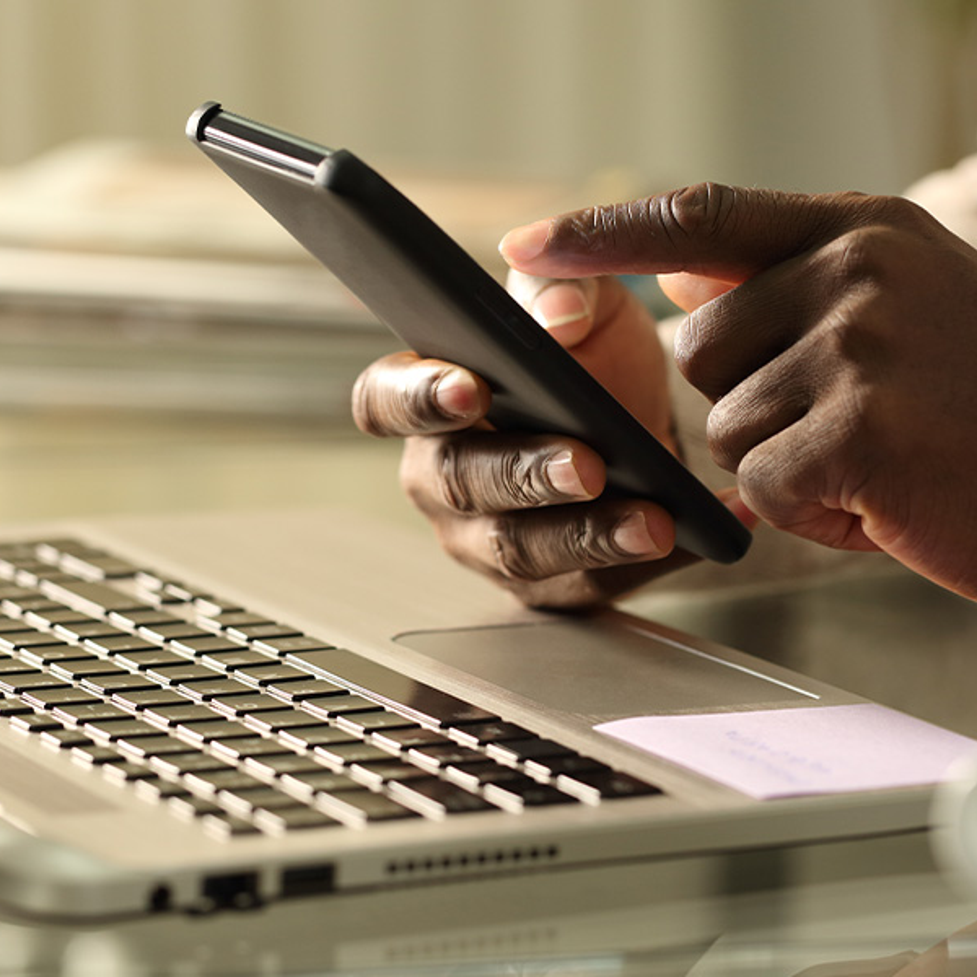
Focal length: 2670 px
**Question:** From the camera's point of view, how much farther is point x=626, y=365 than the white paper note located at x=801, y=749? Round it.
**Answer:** 19 cm

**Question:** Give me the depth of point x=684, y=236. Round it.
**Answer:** 58 cm

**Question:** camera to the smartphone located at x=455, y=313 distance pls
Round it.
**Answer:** 58 cm

